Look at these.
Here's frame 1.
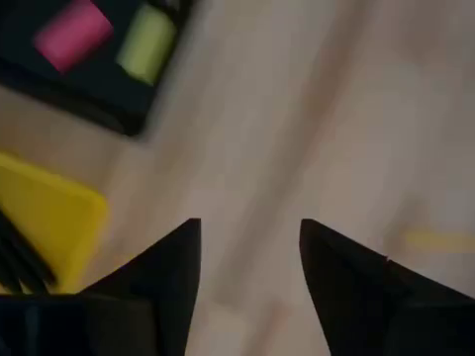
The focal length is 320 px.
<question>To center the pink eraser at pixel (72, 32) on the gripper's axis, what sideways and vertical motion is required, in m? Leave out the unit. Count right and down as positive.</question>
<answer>-0.115, -0.077</answer>
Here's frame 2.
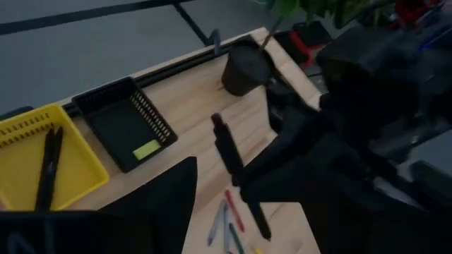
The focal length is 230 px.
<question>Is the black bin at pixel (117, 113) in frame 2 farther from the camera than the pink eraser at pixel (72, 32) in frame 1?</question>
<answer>Yes.</answer>
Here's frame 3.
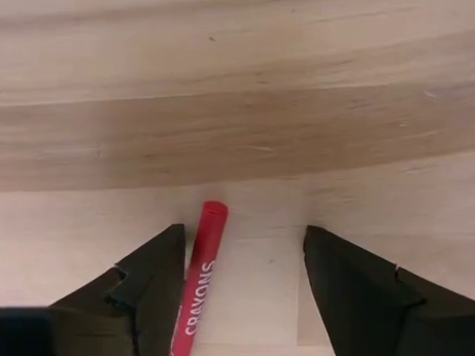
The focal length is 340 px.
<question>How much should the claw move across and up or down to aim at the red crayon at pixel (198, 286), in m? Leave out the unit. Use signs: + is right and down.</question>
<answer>-0.017, +0.015</answer>
